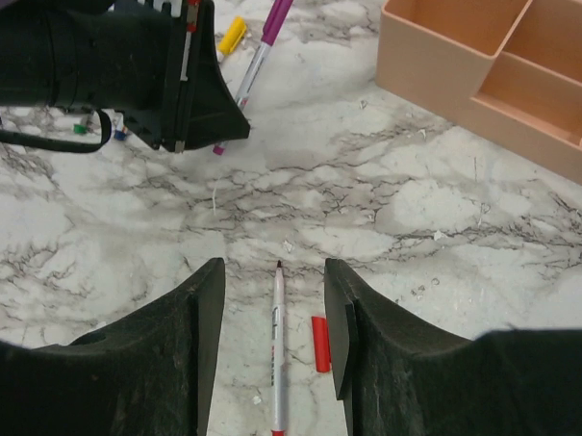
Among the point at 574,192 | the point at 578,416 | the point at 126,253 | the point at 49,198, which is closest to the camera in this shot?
the point at 578,416

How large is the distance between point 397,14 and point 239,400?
32.3cm

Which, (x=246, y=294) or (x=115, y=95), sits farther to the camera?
(x=246, y=294)

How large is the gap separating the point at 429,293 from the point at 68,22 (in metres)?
0.289

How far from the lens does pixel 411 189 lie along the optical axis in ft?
1.034

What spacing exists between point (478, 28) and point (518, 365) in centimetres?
33.3

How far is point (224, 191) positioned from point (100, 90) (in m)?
0.147

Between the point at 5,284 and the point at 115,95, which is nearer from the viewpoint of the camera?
the point at 115,95

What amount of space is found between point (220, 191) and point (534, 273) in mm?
264

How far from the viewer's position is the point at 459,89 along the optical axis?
0.922 feet

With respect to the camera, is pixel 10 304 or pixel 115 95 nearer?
pixel 115 95

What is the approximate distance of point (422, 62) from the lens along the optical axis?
0.279 meters

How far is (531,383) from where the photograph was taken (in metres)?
0.032

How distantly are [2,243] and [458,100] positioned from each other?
1.420ft

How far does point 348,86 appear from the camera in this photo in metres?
0.347

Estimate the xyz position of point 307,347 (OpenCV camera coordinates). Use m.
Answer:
(0.013, 0.102, 0.298)

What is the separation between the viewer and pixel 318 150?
33.6 centimetres

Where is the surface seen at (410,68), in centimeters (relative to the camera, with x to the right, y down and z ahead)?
(9.3, -11.6, 29.4)

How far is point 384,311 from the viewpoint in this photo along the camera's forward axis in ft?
0.297

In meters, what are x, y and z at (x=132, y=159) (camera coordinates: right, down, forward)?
(-0.153, -0.056, 0.364)

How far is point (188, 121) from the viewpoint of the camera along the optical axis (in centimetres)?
25.2

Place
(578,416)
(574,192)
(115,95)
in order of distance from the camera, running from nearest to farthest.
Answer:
(578,416)
(115,95)
(574,192)

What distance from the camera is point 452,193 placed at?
30.9cm
